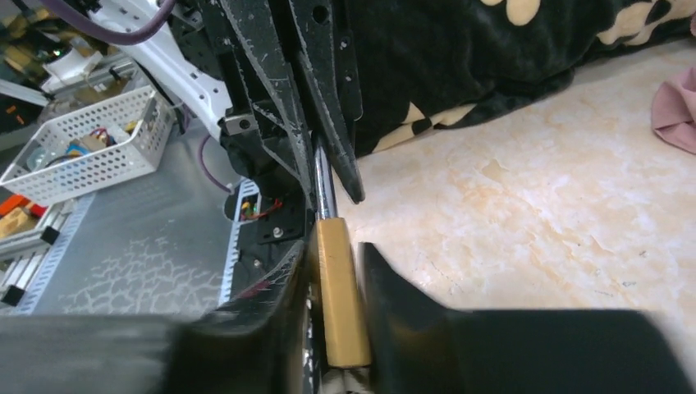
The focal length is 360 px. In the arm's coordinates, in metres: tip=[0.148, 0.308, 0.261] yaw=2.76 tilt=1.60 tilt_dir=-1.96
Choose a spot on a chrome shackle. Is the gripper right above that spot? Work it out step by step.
Chrome shackle: at (324, 193)
Going straight down, the gripper lands at: (338, 248)
Error right in the picture ≈ 0.002 m
Error up in the picture ≈ 0.007 m
Picture right, in the arm's axes = (cos(yaw), sin(yaw)) = (cos(2.76), sin(2.76)) = (-0.928, 0.372)
Picture up, in the arm's axes = (-sin(yaw), cos(yaw)) = (-0.372, -0.928)
Move = error right * picture right + error up * picture up = 0.002 * (-0.928, 0.372) + 0.007 * (-0.372, -0.928) = (-0.004, -0.006) m
Target = tip + move = (0.148, 0.308) + (-0.004, -0.006) = (0.144, 0.302) m
Distance to move = sqrt((-0.004)^2 + (-0.006)^2) = 0.007 m
Lined up (within 0.02 m)? 0.007 < 0.02, so yes
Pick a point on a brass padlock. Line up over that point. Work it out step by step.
Brass padlock: at (338, 304)
Going straight down, the gripper lands at: (338, 248)
Error right in the picture ≈ 0.010 m
Error up in the picture ≈ -0.042 m
Picture right, in the arm's axes = (cos(yaw), sin(yaw)) = (cos(2.76), sin(2.76)) = (-0.928, 0.372)
Picture up, in the arm's axes = (-sin(yaw), cos(yaw)) = (-0.372, -0.928)
Move = error right * picture right + error up * picture up = 0.010 * (-0.928, 0.372) + (-0.042) * (-0.372, -0.928) = (0.006, 0.043) m
Target = tip + move = (0.148, 0.308) + (0.006, 0.043) = (0.154, 0.351) m
Distance to move = sqrt(0.006^2 + 0.043^2) = 0.043 m
Already lined up (within 0.02 m)? 0.043 >= 0.02, so no
